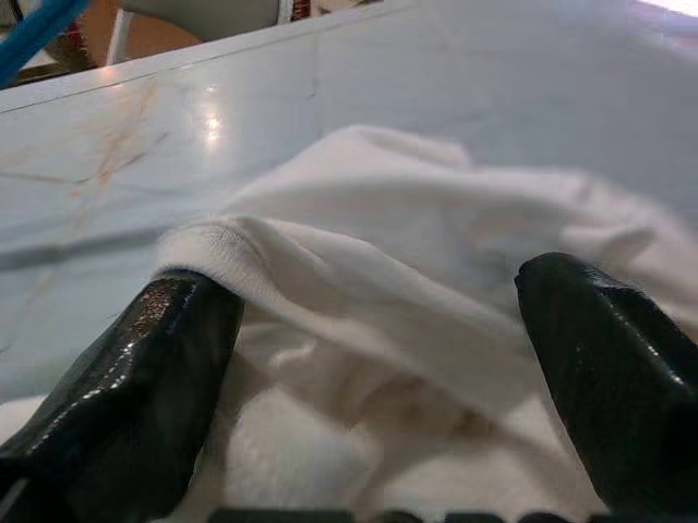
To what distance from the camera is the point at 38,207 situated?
8.37 inches

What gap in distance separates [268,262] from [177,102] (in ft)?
0.819

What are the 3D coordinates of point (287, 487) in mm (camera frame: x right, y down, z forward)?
(-10, 38, 73)

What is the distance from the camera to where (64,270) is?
18.2 centimetres

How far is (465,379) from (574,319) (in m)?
0.030

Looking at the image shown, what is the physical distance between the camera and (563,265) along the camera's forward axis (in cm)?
8.7

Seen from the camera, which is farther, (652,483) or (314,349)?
(314,349)

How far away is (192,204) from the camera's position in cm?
21.6

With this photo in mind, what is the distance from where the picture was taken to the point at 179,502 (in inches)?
2.68

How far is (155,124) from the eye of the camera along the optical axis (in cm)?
27.3

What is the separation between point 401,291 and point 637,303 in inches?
1.62

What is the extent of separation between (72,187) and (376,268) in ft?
0.654

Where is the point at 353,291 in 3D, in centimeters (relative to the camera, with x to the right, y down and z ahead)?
(0.1, 0.7, 9.3)

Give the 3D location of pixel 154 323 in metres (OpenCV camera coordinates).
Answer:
(-0.028, 0.010, 0.066)

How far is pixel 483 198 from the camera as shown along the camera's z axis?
0.105 metres

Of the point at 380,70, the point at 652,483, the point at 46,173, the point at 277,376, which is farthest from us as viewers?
the point at 380,70

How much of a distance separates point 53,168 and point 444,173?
8.74 inches

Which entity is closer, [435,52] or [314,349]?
[314,349]

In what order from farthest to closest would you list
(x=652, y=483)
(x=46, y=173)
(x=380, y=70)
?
(x=380, y=70), (x=46, y=173), (x=652, y=483)

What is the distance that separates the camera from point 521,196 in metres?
0.102

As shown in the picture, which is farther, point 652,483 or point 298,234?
point 298,234

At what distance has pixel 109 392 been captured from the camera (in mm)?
58

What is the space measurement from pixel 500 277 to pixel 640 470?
0.159 ft
